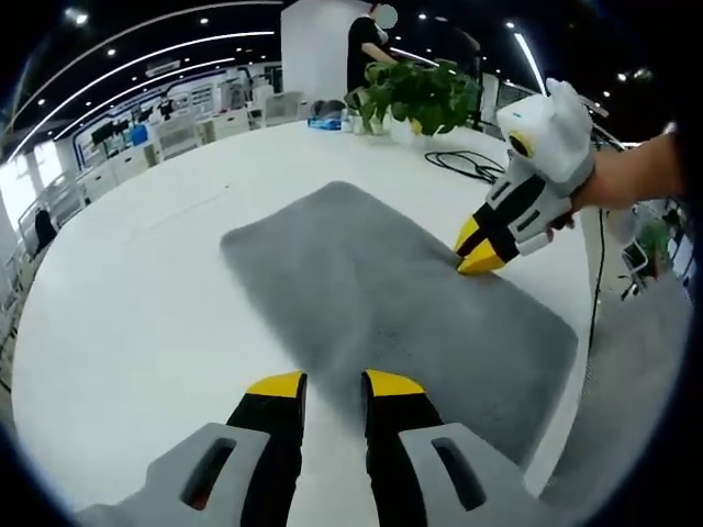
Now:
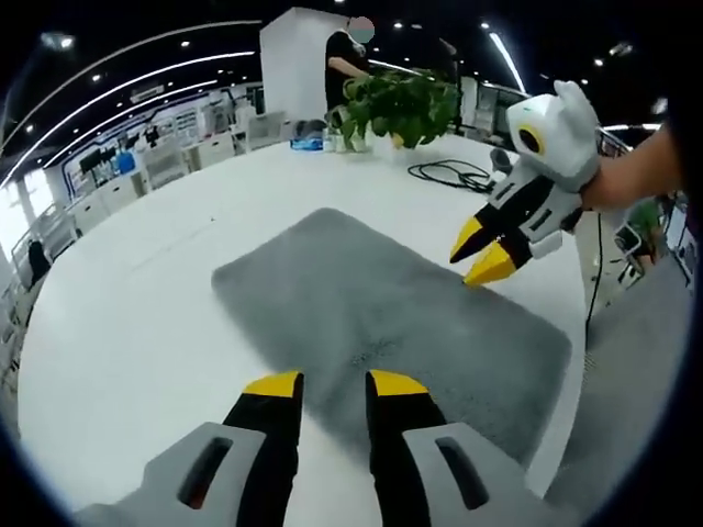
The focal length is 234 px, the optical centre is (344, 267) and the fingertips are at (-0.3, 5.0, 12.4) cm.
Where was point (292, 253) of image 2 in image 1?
[304, 223]
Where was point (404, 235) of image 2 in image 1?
[418, 215]
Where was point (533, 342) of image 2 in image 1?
[539, 330]
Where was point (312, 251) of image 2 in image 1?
[325, 222]
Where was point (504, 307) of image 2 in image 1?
[512, 294]
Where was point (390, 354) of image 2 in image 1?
[399, 334]
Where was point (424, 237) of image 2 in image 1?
[437, 220]
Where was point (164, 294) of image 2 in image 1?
[171, 257]
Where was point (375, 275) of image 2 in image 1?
[386, 250]
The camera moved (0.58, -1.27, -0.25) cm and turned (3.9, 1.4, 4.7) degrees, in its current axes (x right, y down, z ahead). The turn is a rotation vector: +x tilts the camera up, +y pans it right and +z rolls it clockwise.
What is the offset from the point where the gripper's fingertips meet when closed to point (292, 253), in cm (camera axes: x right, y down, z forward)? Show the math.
Same point in image 1: (304, 223)
Lens distortion: small
With the camera's turn undone = (304, 223) rotated by (-3.9, -1.4, -4.7) degrees = (296, 243)
Shift in y = 243 − 253 = -10 px
Pixels from centre = 243 − 267 = -24 px
Depth = (focal length × move down − pixels from centre × move ahead) ÷ shift = (234 × (-1.27) − (-24) × (-0.25)) ÷ (-10) = (-297.18 − 6) ÷ (-10) = -303.18 ÷ (-10) = 30.3 cm
Right of the camera = (x − centre x) × depth ÷ focal length = (292 − 344) × 30.3 ÷ 234 = -6.7 cm
Down from the camera = (y − centre y) × depth ÷ focal length = (253 − 267) × 30.3 ÷ 234 = -1.8 cm
From the fingertips = (right, down, depth) − fingertips = (-6.7, -1.8, 30.3) − (-0.3, 5.0, 12.4) = (-6.4, -6.8, 17.9) cm
Is that point where the fingertips would close? no
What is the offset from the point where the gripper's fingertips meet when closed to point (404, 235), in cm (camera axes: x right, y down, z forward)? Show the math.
Same point in image 1: (418, 215)
Lens distortion: small
With the camera's turn undone = (418, 215) rotated by (-3.9, -1.4, -4.7) degrees = (407, 226)
Shift in y = 226 − 235 = -9 px, too small to triangulate
Depth ≈ 32.2 cm
Right of the camera ≈ 8.6 cm
Down from the camera ≈ -4.6 cm
From the fingertips = (right, down, depth) − fingertips = (8.6, -4.6, 32.2) − (-0.3, 5.0, 12.4) = (8.9, -9.6, 19.8) cm
Is that point where the fingertips would close? no
